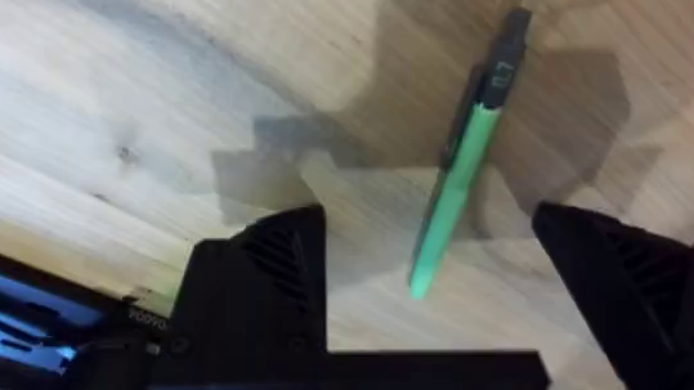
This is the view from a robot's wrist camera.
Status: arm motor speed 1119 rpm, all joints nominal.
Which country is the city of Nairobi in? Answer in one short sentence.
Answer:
Nairobi is in Kenya.
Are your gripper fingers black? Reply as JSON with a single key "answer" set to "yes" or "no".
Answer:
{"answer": "yes"}
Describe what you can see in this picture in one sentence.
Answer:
A green and black pen or mechanical pencil lies on a light wooden surface between the two black fingers of a gripper.
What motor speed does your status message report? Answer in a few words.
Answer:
1119 rpm
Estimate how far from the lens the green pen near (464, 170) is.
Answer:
18.9 cm
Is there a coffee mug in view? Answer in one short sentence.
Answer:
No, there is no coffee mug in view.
